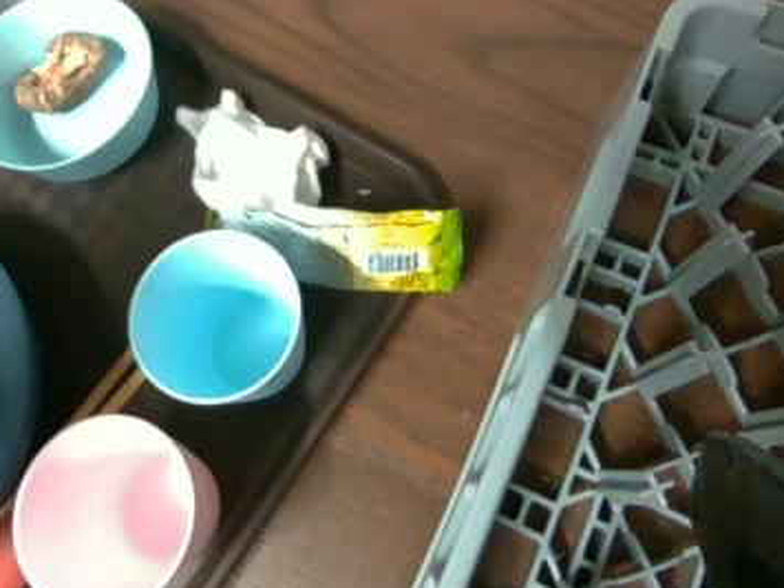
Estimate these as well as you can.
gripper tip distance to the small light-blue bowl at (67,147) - 15.7 inches
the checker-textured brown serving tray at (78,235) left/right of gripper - Left
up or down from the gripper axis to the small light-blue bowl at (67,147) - Down
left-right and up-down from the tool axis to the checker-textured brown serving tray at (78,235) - Left: 6.0 inches, down: 4.3 inches
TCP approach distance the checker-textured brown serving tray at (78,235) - 12.5 inches
